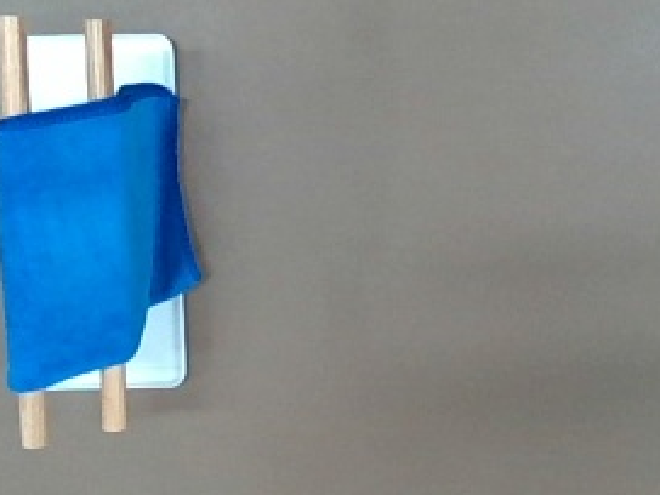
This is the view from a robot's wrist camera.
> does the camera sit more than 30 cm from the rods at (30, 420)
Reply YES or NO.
YES
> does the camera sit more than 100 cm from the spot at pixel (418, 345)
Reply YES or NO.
NO
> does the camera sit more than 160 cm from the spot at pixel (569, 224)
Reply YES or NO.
NO
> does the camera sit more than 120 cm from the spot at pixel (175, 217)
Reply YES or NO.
NO
